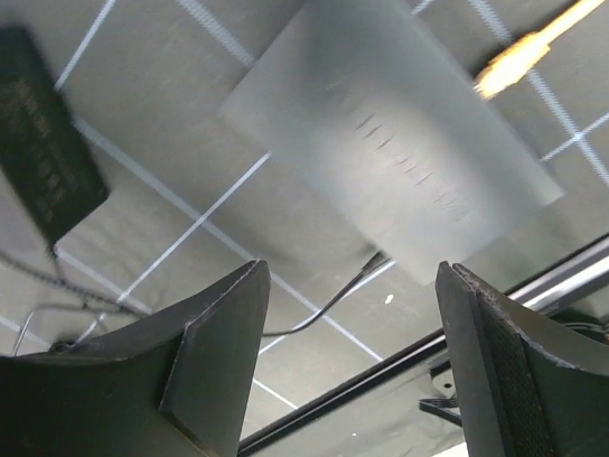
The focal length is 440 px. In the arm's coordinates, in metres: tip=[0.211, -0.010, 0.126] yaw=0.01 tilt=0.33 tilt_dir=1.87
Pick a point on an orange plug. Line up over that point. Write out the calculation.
Orange plug: at (509, 65)
Where the gripper would land: (372, 156)
Error right in the image ~ 0.065 m
Error up in the image ~ 0.045 m
Image right, in the arm's axes = (cos(yaw), sin(yaw)) = (cos(0.01), sin(0.01)) = (1.000, 0.010)
Image up, in the arm's axes = (-sin(yaw), cos(yaw)) = (-0.010, 1.000)
Move = error right * image right + error up * image up = 0.065 * (1.000, 0.010) + 0.045 * (-0.010, 1.000) = (0.065, 0.046) m
New position = tip + move = (0.211, -0.010) + (0.065, 0.046) = (0.276, 0.036) m
Length of the move = sqrt(0.065**2 + 0.046**2) = 0.080 m
Lined up before the move (within 0.02 m)? 0.080 >= 0.02, so no
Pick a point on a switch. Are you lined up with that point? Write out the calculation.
Switch: at (393, 162)
Where the gripper would land: (372, 156)
Error right in the image ~ 0.011 m
Error up in the image ~ -0.003 m
Image right, in the arm's axes = (cos(yaw), sin(yaw)) = (cos(0.01), sin(0.01)) = (1.000, 0.010)
Image up, in the arm's axes = (-sin(yaw), cos(yaw)) = (-0.010, 1.000)
Move = error right * image right + error up * image up = 0.011 * (1.000, 0.010) + (-0.003) * (-0.010, 1.000) = (0.011, -0.003) m
New position = tip + move = (0.211, -0.010) + (0.011, -0.003) = (0.222, -0.013) m
Length of the move = sqrt(0.011**2 + (-0.003)**2) = 0.011 m
Lined up (within 0.02 m)? 0.011 < 0.02, so yes
